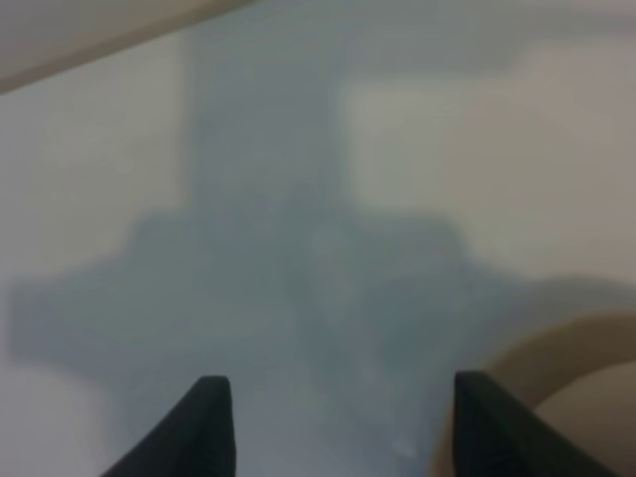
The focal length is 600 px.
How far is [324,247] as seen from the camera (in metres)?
0.18

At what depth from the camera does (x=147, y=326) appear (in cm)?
17.6

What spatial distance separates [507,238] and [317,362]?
0.06 m

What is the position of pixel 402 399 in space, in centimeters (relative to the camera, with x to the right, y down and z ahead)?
(2.3, 4.5, 16.4)

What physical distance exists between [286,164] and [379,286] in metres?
0.05

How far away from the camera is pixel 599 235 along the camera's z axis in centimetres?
17.0

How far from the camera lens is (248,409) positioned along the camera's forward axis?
0.17 m

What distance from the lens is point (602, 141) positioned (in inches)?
6.97

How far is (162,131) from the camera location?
19.5 centimetres

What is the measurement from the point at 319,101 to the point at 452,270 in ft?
0.22

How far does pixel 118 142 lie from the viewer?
0.644 feet

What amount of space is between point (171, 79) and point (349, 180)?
0.07 meters

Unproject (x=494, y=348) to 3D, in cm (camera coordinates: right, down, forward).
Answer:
(4.9, 3.1, 16.7)

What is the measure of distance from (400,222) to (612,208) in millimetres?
59

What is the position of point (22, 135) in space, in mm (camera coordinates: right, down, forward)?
(-97, -33, 202)

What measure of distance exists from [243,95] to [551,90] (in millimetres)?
95

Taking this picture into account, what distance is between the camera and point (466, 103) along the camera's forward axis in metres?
0.18

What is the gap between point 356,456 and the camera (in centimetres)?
16.2
